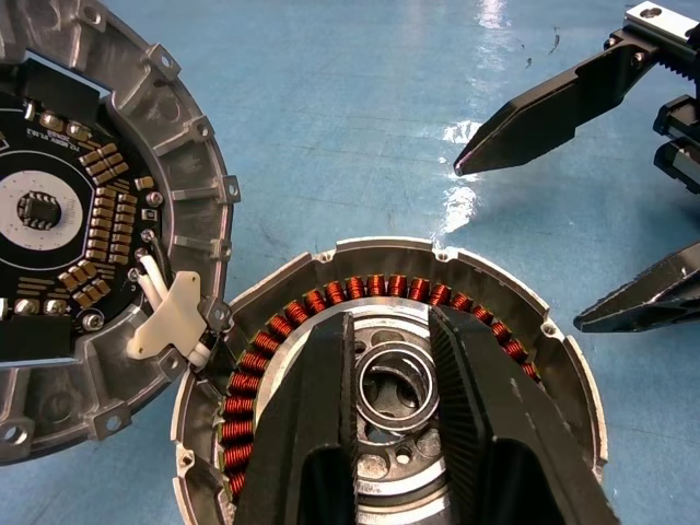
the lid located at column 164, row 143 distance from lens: 105 millimetres
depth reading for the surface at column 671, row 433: 123 millimetres
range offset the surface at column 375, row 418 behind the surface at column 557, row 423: 28 millimetres
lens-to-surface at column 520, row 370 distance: 75 millimetres
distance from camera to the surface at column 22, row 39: 81 millimetres
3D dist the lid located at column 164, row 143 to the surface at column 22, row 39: 32 millimetres
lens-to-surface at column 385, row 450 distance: 94 millimetres
